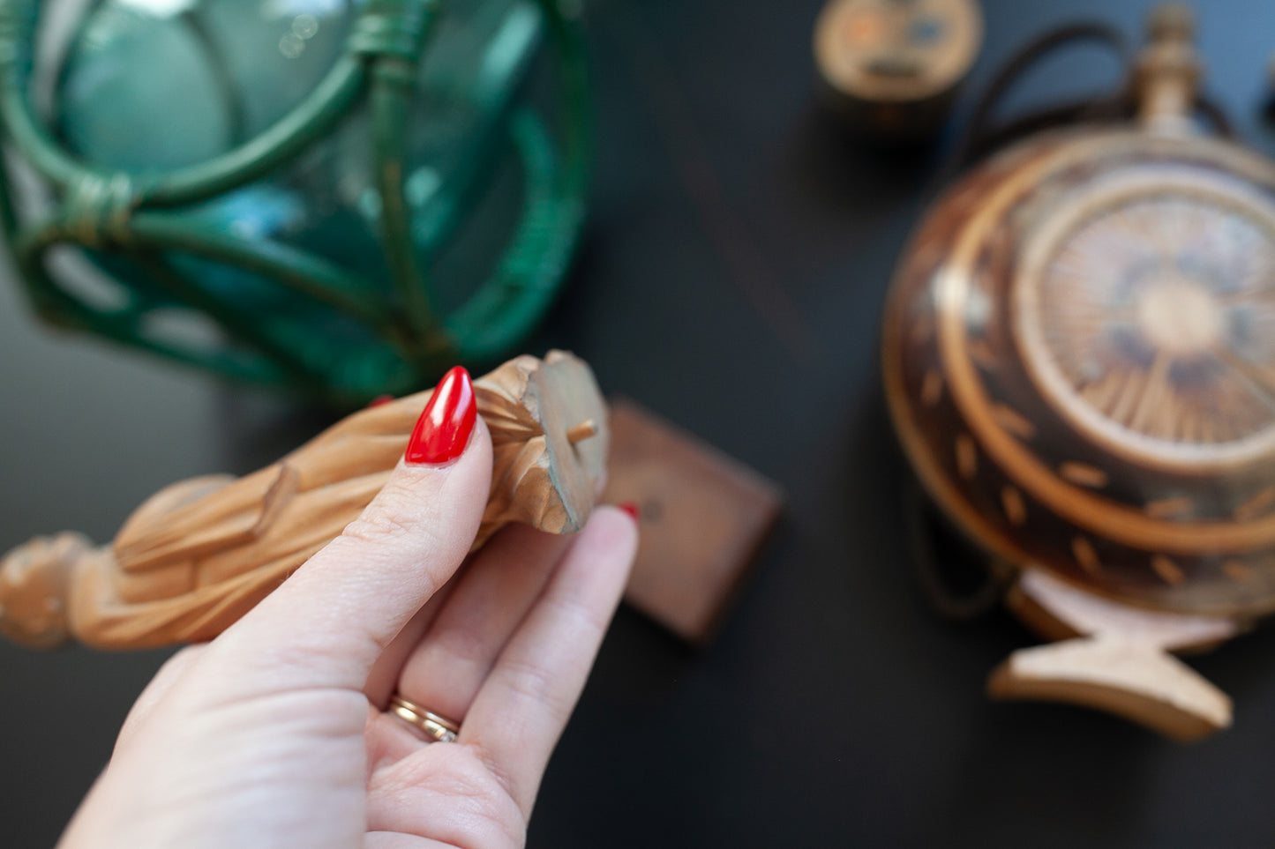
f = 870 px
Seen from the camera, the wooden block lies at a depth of 23 cm.
